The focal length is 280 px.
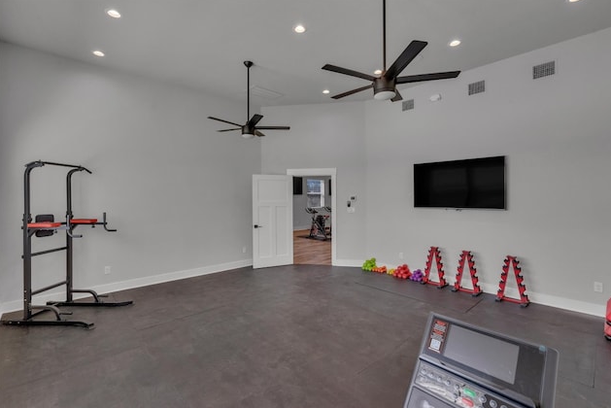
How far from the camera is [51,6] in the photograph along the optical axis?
318cm

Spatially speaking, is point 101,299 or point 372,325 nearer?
point 372,325

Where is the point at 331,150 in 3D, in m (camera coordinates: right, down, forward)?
(0.60, -1.23, 6.49)

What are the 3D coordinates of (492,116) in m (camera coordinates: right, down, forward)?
(3.02, -1.42, 4.55)

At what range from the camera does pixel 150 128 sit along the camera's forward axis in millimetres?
5164

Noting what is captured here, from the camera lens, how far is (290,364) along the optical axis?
2.67m

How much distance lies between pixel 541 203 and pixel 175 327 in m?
5.28

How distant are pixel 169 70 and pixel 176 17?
1.63m

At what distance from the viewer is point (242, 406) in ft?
7.07

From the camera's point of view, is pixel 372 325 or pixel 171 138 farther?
pixel 171 138

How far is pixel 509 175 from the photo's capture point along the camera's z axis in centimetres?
439

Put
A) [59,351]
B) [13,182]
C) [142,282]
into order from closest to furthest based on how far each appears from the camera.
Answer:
[59,351], [13,182], [142,282]

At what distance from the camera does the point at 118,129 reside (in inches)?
190

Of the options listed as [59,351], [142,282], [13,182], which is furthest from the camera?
[142,282]

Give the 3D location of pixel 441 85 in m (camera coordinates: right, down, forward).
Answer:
(2.47, -2.15, 5.15)

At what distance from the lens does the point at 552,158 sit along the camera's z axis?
13.2ft

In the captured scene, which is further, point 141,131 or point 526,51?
point 141,131

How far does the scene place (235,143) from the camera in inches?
249

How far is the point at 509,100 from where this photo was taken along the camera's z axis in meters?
4.38

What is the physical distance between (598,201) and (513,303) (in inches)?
68.9

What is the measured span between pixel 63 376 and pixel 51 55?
4413 mm

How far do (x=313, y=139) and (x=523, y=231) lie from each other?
4.31 metres

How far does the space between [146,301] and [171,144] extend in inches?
112
